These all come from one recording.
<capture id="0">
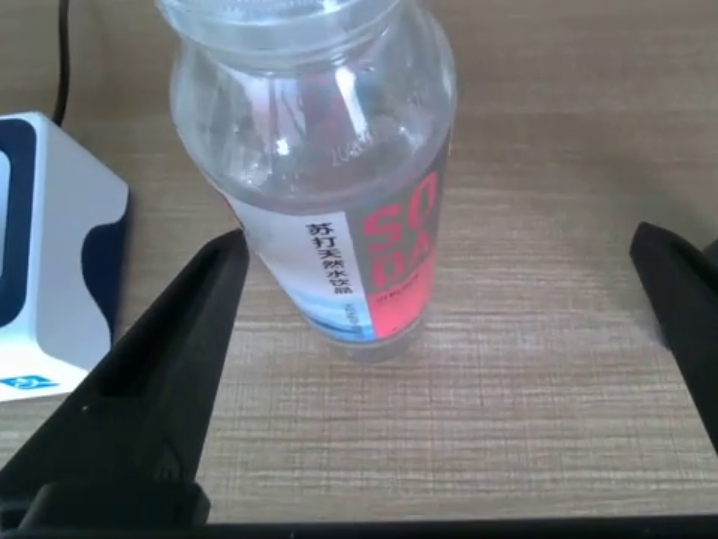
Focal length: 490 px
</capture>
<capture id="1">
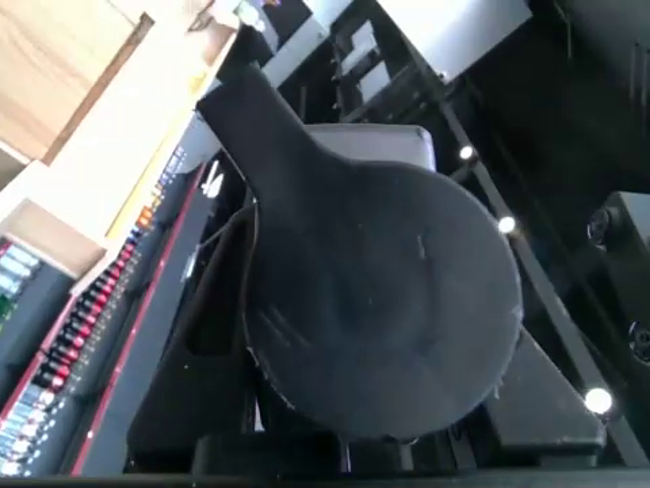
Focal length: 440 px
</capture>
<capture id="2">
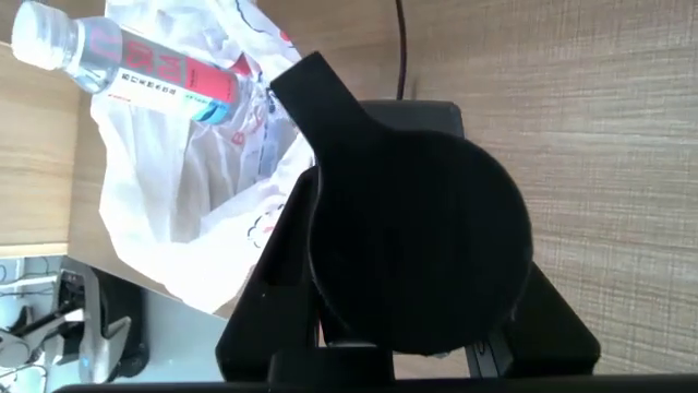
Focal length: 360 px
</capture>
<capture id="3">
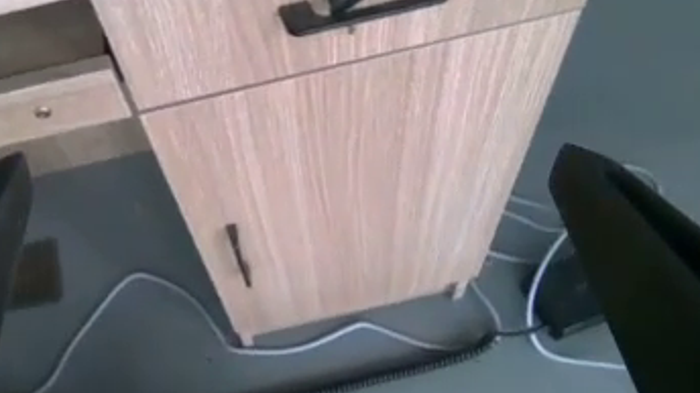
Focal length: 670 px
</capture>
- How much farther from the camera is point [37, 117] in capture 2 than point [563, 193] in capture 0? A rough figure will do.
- 34 centimetres
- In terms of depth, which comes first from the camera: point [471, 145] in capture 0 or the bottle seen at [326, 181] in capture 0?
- the bottle seen at [326, 181] in capture 0
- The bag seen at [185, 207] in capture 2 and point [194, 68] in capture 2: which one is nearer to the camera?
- point [194, 68] in capture 2
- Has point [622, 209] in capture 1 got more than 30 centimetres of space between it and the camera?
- nope
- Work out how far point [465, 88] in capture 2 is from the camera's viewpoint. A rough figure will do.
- 27 centimetres
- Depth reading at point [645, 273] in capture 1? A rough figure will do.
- 20 centimetres
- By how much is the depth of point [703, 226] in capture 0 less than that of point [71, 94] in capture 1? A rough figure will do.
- 42 centimetres
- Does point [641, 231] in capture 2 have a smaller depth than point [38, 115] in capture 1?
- yep
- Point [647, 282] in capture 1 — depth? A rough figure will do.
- 20 centimetres
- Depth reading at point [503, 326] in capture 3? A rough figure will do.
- 100 centimetres
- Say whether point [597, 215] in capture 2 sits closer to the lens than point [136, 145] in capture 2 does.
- yep
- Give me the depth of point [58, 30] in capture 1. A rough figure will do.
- 59 centimetres
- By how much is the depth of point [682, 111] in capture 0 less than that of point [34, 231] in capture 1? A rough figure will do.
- 57 centimetres
